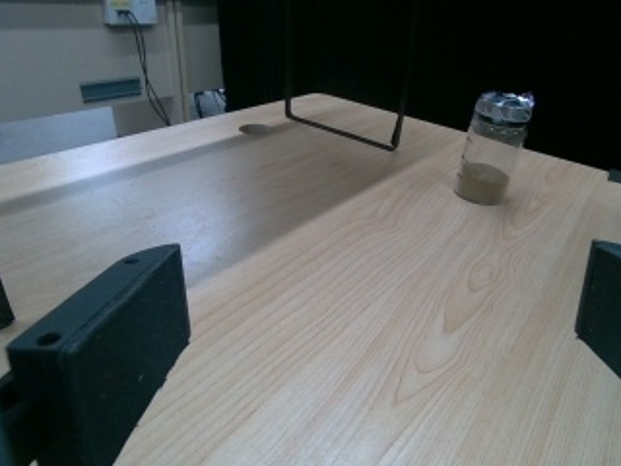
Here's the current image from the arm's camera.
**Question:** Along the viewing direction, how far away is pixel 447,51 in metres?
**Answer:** 1.227

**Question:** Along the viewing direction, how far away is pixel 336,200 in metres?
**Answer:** 0.510

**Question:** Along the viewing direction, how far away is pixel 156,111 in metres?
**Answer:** 1.792

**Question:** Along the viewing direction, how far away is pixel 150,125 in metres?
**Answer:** 1.875

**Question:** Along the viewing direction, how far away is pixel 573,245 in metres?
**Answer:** 0.447

